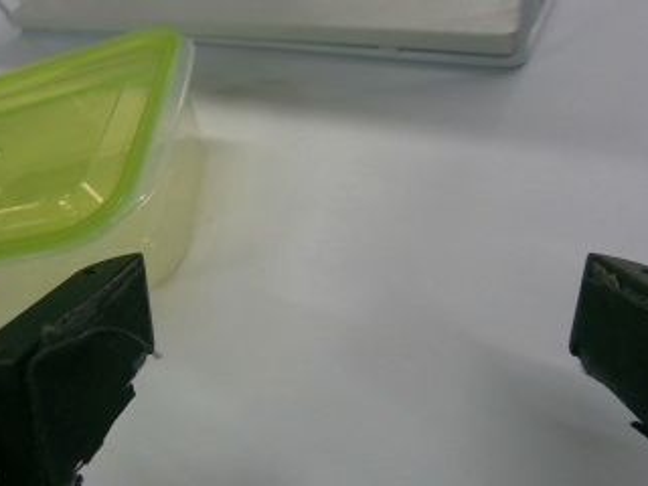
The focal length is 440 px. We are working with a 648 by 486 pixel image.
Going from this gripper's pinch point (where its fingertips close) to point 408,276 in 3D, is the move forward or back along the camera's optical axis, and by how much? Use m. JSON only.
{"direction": "forward", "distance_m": 0.034}

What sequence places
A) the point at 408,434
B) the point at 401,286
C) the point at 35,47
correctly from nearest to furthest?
the point at 408,434, the point at 401,286, the point at 35,47

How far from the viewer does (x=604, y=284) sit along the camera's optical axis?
0.253 feet

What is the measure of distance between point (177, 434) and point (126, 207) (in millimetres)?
72

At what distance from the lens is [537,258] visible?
5.45 inches

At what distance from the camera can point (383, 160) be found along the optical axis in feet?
0.581

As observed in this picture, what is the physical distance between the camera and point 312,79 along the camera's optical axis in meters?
0.218

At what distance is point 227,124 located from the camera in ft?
0.711

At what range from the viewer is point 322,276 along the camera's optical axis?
6.12 inches

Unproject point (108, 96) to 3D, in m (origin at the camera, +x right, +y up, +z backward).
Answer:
(-0.085, 0.058, -0.173)

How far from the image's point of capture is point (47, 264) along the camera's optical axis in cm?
19.8

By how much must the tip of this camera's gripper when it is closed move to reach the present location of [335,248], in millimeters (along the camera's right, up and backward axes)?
(-4, 5, -48)

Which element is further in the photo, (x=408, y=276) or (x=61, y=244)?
(x=408, y=276)

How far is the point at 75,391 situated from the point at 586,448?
0.115 meters

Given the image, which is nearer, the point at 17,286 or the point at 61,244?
the point at 61,244

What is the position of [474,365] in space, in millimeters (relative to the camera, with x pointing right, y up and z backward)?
(43, -35, -126)

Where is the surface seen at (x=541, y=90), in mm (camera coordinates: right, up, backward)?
(87, 61, -176)

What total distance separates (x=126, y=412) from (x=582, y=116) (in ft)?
0.636

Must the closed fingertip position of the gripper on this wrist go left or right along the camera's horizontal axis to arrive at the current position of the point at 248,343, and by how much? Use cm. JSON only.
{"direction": "left", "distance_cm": 3.4}

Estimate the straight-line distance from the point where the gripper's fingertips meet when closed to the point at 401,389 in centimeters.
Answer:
4.2

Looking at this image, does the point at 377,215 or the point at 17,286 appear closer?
the point at 377,215

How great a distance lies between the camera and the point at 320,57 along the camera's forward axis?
226mm

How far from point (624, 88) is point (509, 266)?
0.294ft

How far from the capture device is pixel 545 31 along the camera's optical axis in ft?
0.634

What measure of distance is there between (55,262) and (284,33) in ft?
0.515

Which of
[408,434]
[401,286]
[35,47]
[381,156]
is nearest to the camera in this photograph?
[408,434]

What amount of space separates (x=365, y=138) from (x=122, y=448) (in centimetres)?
14.5
